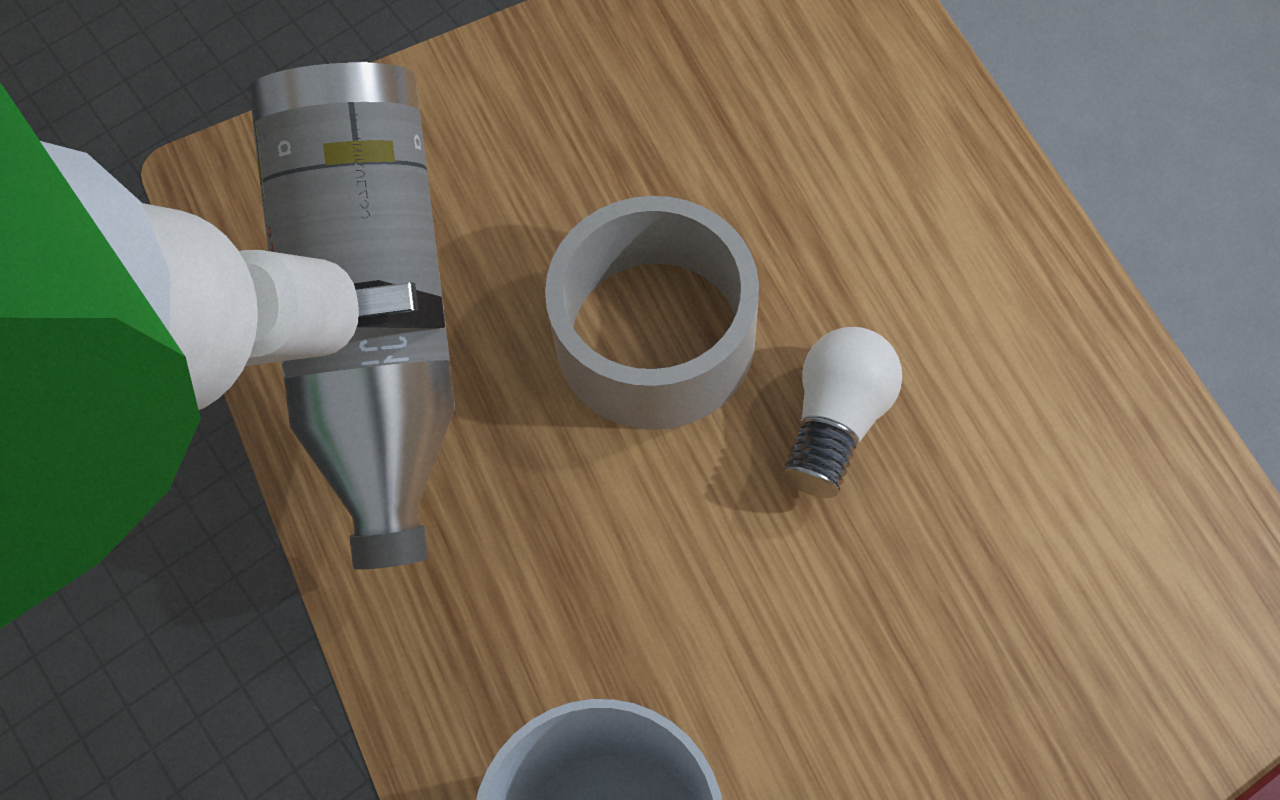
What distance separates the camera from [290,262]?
1.450 feet

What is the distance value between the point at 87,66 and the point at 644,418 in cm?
34.8

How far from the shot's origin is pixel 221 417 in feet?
2.185

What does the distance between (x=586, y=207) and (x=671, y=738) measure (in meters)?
0.283

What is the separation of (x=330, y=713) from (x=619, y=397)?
178mm

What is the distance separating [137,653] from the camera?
62.4 centimetres

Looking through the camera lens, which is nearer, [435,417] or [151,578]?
[435,417]

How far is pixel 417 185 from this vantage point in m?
0.578

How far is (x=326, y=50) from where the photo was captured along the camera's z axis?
74.4 cm

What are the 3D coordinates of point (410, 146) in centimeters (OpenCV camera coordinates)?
(-9.0, -9.9, 57.6)

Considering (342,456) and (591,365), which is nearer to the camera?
(342,456)

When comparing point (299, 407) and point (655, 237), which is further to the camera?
point (655, 237)

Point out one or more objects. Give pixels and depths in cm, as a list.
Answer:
- bottle (373, 228): 56.1 cm
- bulb (840, 405): 61.7 cm

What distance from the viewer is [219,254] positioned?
41.7cm

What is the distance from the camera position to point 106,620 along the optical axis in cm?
63.0

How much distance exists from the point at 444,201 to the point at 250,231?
3.67 inches

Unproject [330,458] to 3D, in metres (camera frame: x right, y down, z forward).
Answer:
(-0.120, 0.023, 0.570)

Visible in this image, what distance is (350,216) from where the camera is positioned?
1.833ft
